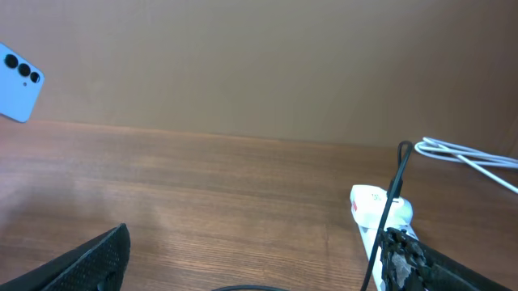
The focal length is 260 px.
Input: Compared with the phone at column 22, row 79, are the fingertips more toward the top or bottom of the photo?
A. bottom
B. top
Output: A.
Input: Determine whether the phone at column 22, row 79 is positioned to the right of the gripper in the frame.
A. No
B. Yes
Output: A.
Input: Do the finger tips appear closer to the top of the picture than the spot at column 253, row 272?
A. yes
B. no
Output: A.
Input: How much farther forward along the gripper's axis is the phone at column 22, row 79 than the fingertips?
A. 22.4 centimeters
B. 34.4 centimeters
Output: A.
